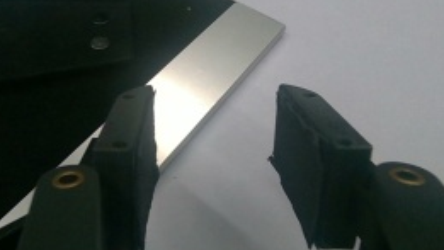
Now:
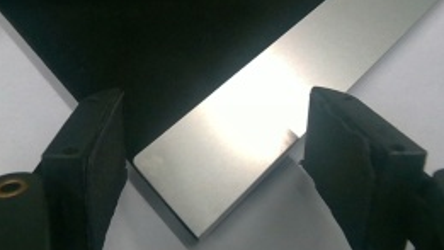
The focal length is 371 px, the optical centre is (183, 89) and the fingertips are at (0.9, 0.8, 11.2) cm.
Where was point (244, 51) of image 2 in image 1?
[78, 134]
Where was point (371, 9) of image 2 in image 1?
[198, 78]
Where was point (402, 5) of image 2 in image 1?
[222, 73]
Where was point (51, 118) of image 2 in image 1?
out of view
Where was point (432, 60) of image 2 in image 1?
[249, 117]
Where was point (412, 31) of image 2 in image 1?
[233, 93]
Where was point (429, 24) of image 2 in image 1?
[247, 85]
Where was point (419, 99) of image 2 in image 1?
[236, 153]
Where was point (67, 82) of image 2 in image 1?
out of view
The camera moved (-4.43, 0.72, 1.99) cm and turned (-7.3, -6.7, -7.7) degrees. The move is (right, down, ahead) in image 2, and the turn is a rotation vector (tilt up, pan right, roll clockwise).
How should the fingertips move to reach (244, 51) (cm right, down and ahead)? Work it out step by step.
Same point in image 1: (78, 134)
Lens distortion: small
With the camera's turn undone = (78, 134) rotated by (7.3, 6.7, 7.7) degrees = (122, 75)
Parallax in x = 122 - 244 = -122 px
Pixels from centre = 122 - 183 = -61 px
Depth = (focal length * move right - pixels from centre * move ahead) / parallax = (371 * (-4.43) - (-61) * 1.99) / (-122) = (-1643.53 - (-121.39)) / (-122) = -1522.14 / (-122) = 12.5 cm
Right of the camera = (x - centre x) * depth / focal length = (244 - 183) * 12.5 / 371 = 2.1 cm
Down from the camera = (y - centre y) * depth / focal length = (51 - 89) * 12.5 / 371 = -1.3 cm
Offset = (right, down, depth) - fingertips = (2.1, -1.3, 12.5) - (0.9, 0.8, 11.2) = (1.2, -2.1, 1.3) cm
Between the fingers? no
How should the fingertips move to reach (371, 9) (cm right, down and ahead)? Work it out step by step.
Same point in image 1: (198, 78)
Lens distortion: small
With the camera's turn undone = (198, 78) rotated by (7.3, 6.7, 7.7) degrees = (247, 35)
Parallax in x = 247 - 371 = -124 px
Pixels from centre = 247 - 183 = 64 px
Depth = (focal length * move right - pixels from centre * move ahead) / parallax = (371 * (-4.43) - 64 * 1.99) / (-124) = (-1643.53 - 127.36) / (-124) = -1770.89 / (-124) = 14.3 cm
Right of the camera = (x - centre x) * depth / focal length = (371 - 183) * 14.3 / 371 = 7.2 cm
Down from the camera = (y - centre y) * depth / focal length = (9 - 89) * 14.3 / 371 = -3.1 cm
Offset = (right, down, depth) - fingertips = (7.2, -3.1, 14.3) - (0.9, 0.8, 11.2) = (6.3, -3.9, 3.1) cm
Between the fingers? no
